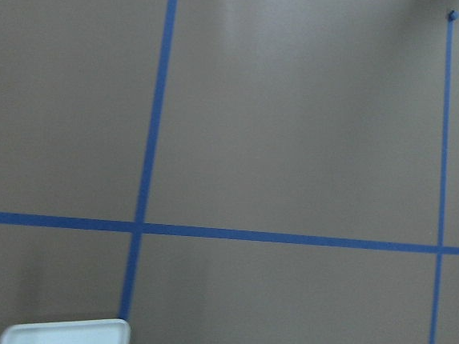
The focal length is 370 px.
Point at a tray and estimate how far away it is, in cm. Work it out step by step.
Pixel: (64, 332)
Endpoints: (4, 331), (130, 331)
Apparent span = 130 - 4 = 126 px
True span ≈ 10.9 cm
Depth = focal length · true span / apparent span = 370 · 10.9 / 126 = 32.0 cm
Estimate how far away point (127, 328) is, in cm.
35.5
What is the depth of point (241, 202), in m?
0.404
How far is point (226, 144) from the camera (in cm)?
40.2
